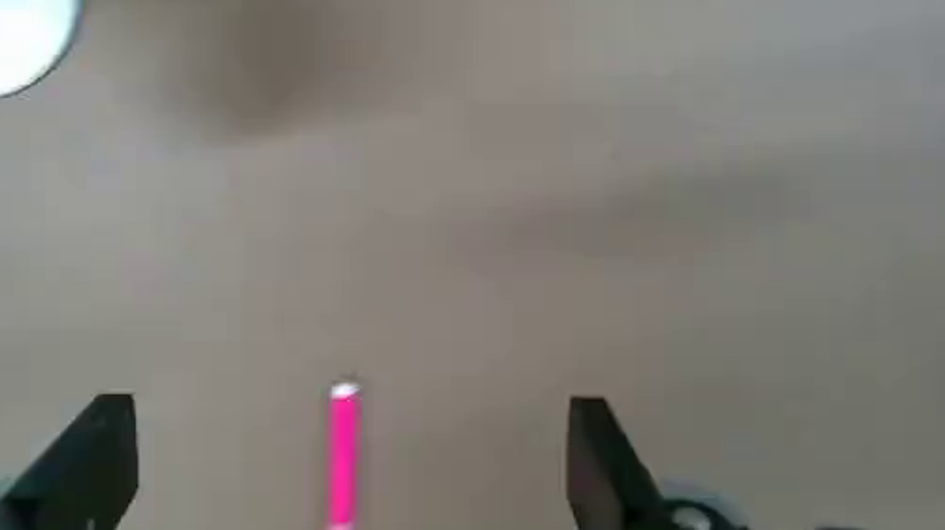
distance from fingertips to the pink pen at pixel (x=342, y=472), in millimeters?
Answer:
about 377 mm
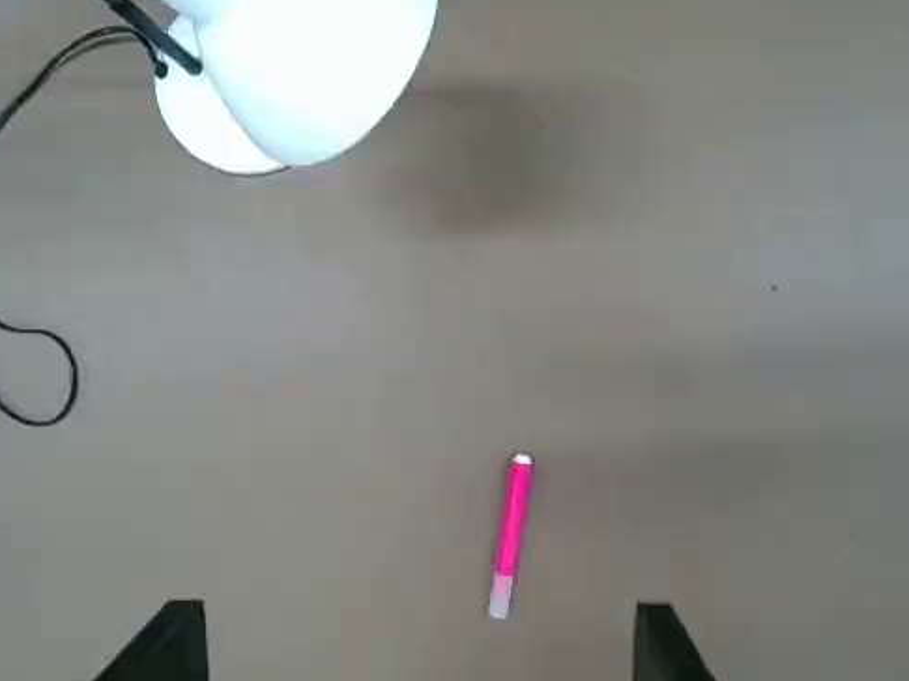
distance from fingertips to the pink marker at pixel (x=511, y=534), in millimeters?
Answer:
about 429 mm
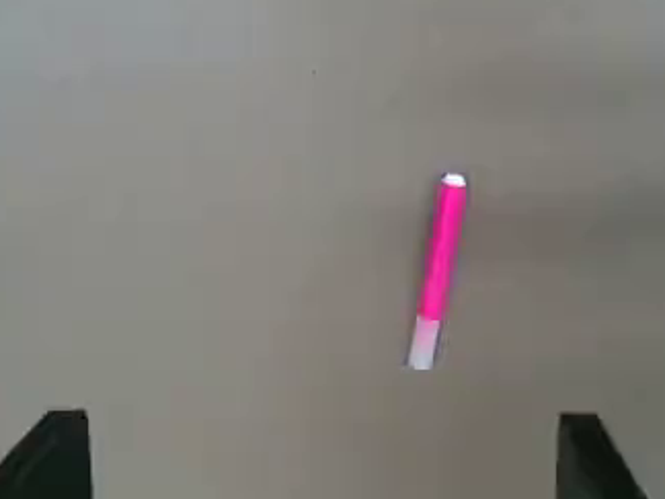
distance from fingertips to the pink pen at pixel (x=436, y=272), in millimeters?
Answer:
about 369 mm
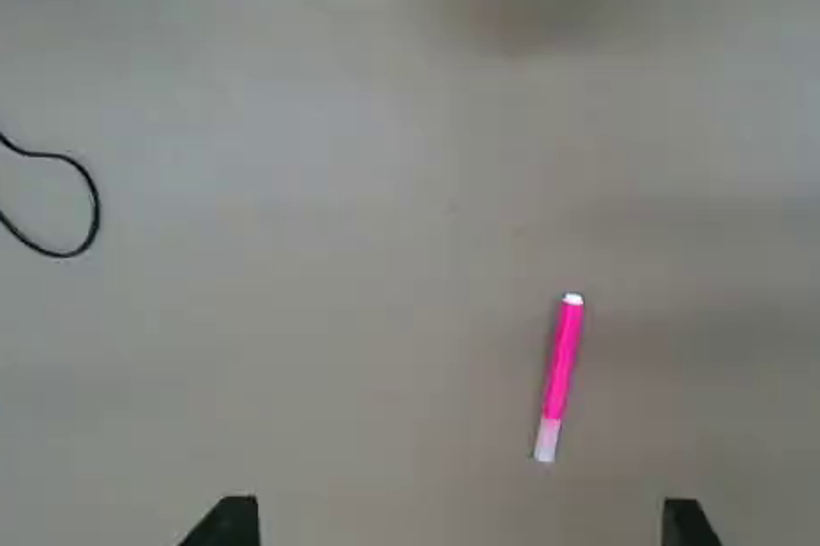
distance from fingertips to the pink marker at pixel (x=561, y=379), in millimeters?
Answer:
about 370 mm
